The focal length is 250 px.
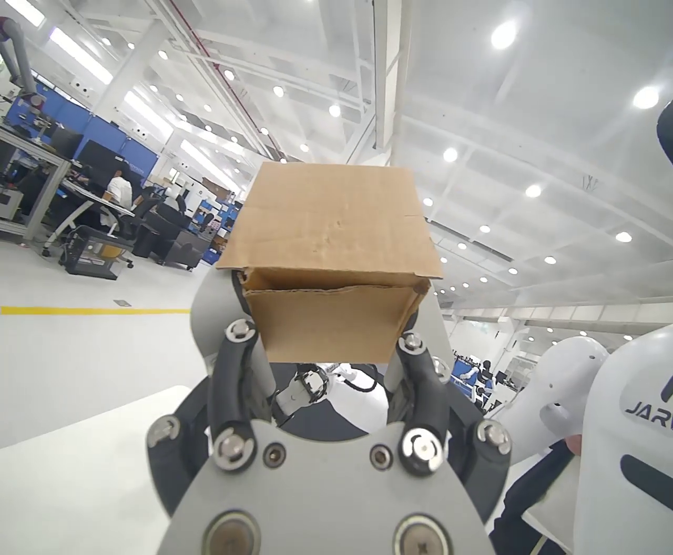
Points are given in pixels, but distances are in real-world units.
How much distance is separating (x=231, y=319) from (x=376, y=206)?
0.258 ft

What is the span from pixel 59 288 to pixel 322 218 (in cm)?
282.9

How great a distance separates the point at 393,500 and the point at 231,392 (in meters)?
0.050

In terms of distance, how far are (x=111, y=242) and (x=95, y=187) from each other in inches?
22.61

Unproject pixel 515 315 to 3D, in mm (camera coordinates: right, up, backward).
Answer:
(4804, -892, -6294)

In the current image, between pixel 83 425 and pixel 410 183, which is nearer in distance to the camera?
pixel 410 183

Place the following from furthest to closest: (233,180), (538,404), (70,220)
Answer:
1. (233,180)
2. (70,220)
3. (538,404)

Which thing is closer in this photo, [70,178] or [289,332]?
[289,332]

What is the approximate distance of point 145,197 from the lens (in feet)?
11.083

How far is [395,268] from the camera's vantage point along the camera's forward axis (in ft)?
0.315

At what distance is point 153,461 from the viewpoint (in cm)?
6.5

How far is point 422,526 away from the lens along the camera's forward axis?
4.9 centimetres

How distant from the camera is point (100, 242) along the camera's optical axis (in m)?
2.367

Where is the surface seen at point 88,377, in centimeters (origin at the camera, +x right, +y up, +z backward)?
(-136.3, -54.8, -133.2)

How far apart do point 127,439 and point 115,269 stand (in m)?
3.063

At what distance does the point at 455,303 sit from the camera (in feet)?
23.821

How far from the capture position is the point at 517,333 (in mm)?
6257

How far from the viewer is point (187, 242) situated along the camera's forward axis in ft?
14.170

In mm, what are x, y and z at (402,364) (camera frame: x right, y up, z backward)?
(26, -29, -88)

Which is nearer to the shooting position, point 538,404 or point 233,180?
point 538,404

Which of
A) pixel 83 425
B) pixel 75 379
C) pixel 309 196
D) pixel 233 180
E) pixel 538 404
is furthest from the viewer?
pixel 233 180

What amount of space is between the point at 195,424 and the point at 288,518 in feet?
0.148

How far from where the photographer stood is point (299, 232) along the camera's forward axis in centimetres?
10.5
